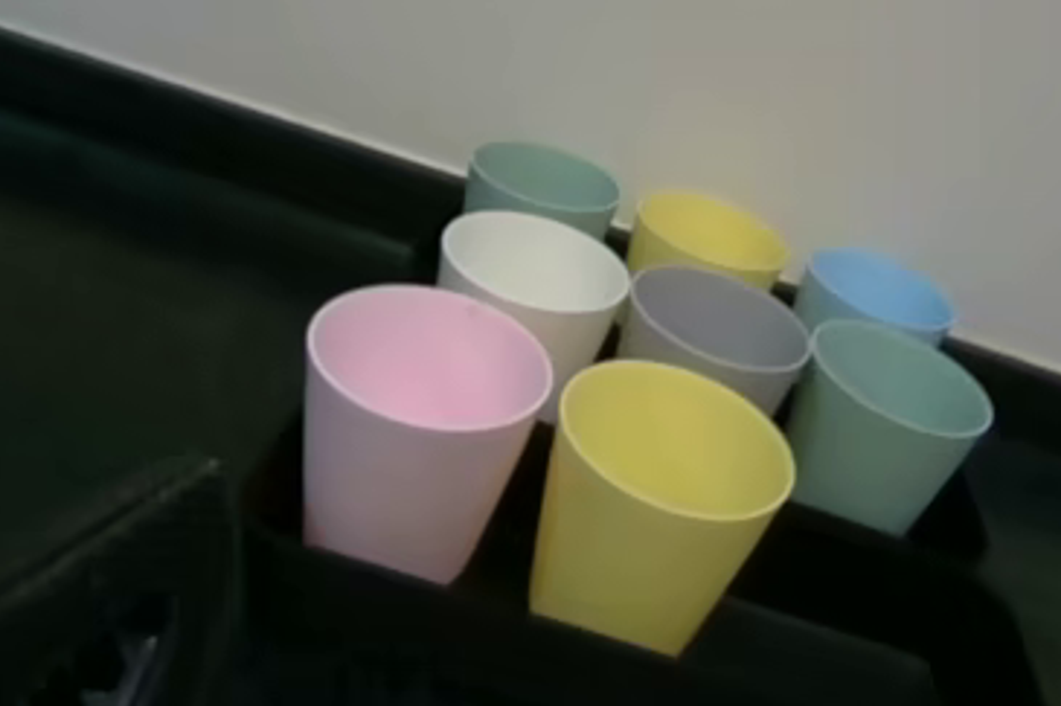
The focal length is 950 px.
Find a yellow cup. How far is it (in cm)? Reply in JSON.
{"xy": [672, 457], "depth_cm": 32.6}
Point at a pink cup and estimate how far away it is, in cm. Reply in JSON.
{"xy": [428, 367], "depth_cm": 32.4}
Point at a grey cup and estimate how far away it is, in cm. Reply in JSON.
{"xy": [731, 332], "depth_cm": 40.7}
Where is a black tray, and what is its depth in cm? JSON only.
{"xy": [856, 658], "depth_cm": 35.5}
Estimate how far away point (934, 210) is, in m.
0.502
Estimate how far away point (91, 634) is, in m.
0.075
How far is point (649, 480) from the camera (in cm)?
32.7
